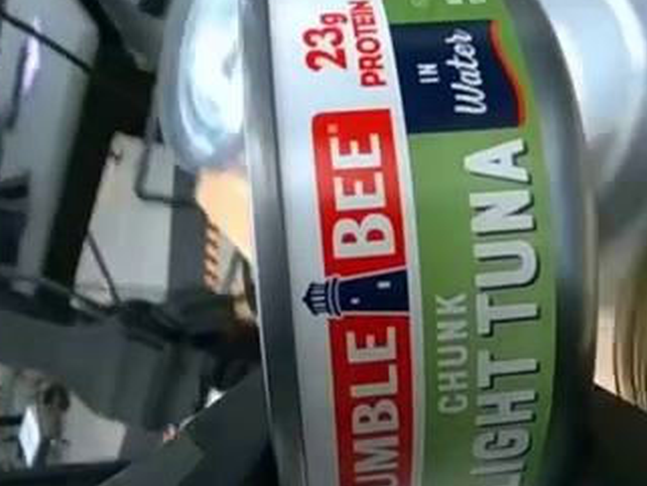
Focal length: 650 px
please estimate depth for the point at <65, 21>
Estimated at 0.742 m.
Estimate the camera's range to the point at <625, 466>.
Its depth is about 0.067 m.
Estimate the true distance between the point at <406, 89> and the point at <65, 21>.
Around 0.768 m, point to point.
The point at <107, 380> — depth?
Roughly 0.432 m.
Tell me the distance from the viewpoint to the point at <61, 59>.
The point at <61, 59> sits about 0.705 m away.
Distance, the point at <107, 380> to the point at <625, 466>?
Straight line: 0.409 m.
depth of the point at <182, 136>
The point at <182, 136> sits about 0.216 m away.
